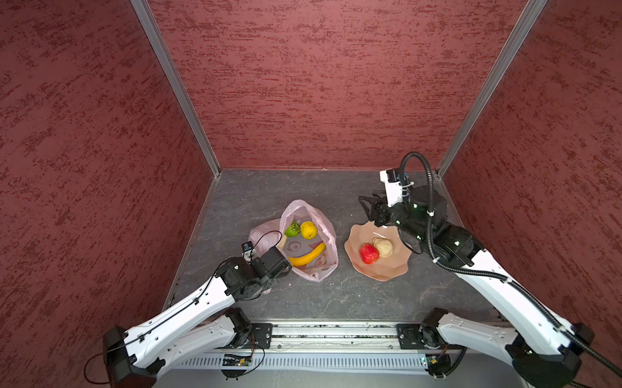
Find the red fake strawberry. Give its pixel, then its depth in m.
(369, 254), 0.869 m
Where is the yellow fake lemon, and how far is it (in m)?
(308, 228), 0.940 m
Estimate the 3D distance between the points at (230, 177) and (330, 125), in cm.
57.9
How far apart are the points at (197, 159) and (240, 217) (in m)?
0.340
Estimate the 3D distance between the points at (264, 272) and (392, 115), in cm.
82.7
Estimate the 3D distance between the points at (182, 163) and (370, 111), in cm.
81.5
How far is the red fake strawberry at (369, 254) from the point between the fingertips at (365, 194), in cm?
30.4
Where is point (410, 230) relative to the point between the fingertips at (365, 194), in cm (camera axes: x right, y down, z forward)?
7.4, 7.9, -13.7
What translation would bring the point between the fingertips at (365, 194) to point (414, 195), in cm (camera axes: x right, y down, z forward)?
6.5, 0.0, -18.5
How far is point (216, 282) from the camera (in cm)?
49.3
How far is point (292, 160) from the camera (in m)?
1.227
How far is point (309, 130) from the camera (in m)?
1.077
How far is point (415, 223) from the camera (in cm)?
52.3
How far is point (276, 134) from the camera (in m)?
1.097
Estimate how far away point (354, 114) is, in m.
1.008
